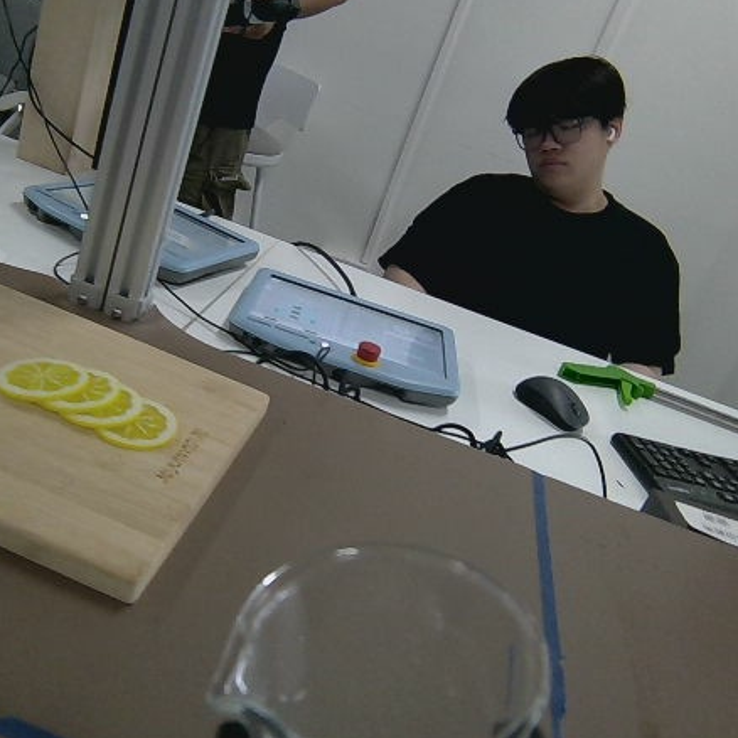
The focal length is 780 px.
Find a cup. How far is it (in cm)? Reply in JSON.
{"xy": [379, 646], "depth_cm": 22.0}
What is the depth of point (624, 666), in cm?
48.4
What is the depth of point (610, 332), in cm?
147.5
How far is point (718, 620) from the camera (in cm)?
56.1
